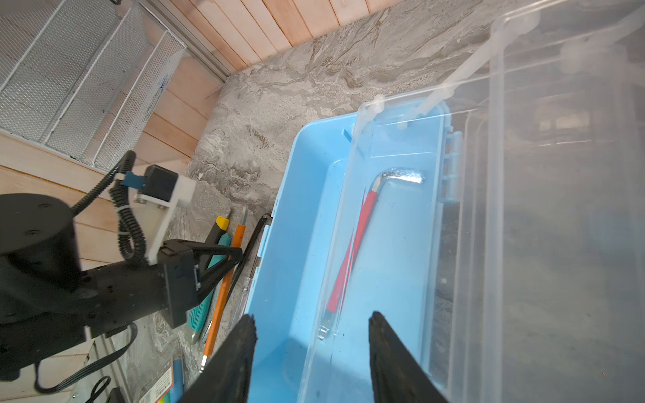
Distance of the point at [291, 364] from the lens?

241 millimetres or so.

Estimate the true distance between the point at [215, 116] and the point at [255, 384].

Straight line: 596 millimetres.

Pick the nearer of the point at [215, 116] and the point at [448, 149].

The point at [448, 149], it seems.

